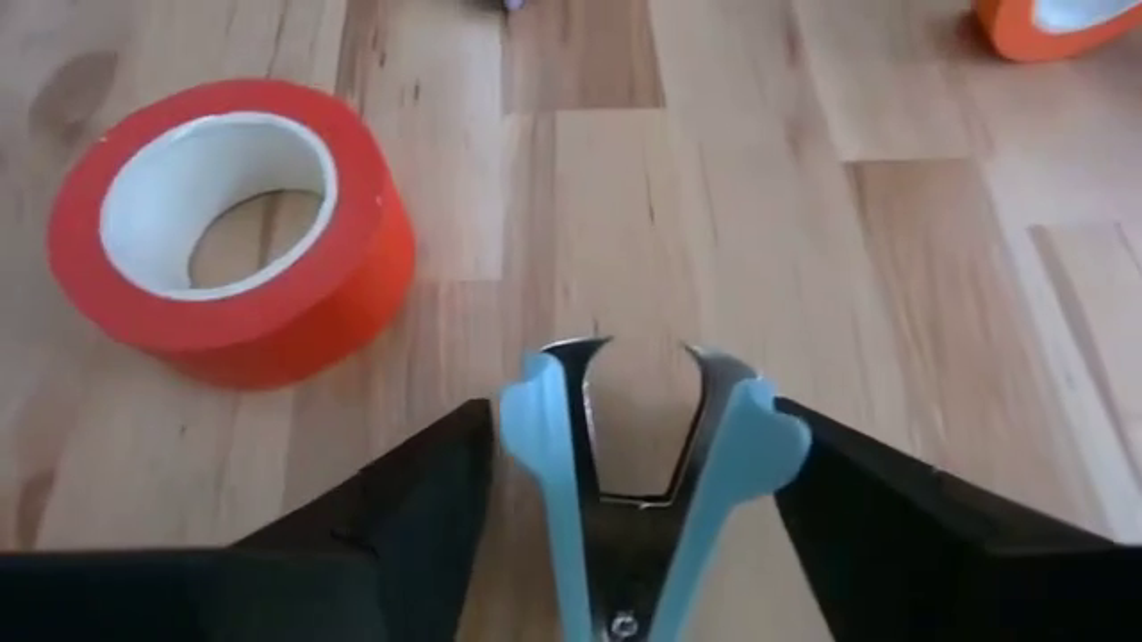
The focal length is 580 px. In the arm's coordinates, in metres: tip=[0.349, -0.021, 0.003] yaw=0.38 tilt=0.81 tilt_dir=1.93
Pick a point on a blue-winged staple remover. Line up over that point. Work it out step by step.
Blue-winged staple remover: pixel (618, 550)
Going straight down, the gripper lands at: (627, 443)
Error right in the image ≈ -0.004 m
Error up in the image ≈ -0.023 m
Image right, in the arm's axes = (cos(yaw), sin(yaw)) = (cos(0.38), sin(0.38)) = (0.929, 0.371)
Image up, in the arm's axes = (-sin(yaw), cos(yaw)) = (-0.371, 0.929)
Move = error right × image right + error up × image up = -0.004 × (0.929, 0.371) + (-0.023) × (-0.371, 0.929) = (0.005, -0.023) m
New position = tip + move = (0.349, -0.021) + (0.005, -0.023) = (0.354, -0.044) m
Length of the move = √(0.005² + (-0.023)²) = 0.024 m
Lined up before moving (within 0.02 m)? 0.024 ≥ 0.02, so no
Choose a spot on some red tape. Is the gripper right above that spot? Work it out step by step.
Red tape: pixel (234, 222)
Going straight down, the gripper lands at: (627, 443)
Error right in the image ≈ -0.095 m
Error up in the image ≈ 0.052 m
Image right, in the arm's axes = (cos(yaw), sin(yaw)) = (cos(0.38), sin(0.38)) = (0.929, 0.371)
Image up, in the arm's axes = (-sin(yaw), cos(yaw)) = (-0.371, 0.929)
Move = error right × image right + error up × image up = -0.095 × (0.929, 0.371) + 0.052 × (-0.371, 0.929) = (-0.108, 0.013) m
New position = tip + move = (0.349, -0.021) + (-0.108, 0.013) = (0.241, -0.008) m
Length of the move = √((-0.108)² + 0.013²) = 0.109 m
Lined up (within 0.02 m)? 0.109 ≥ 0.02, so no
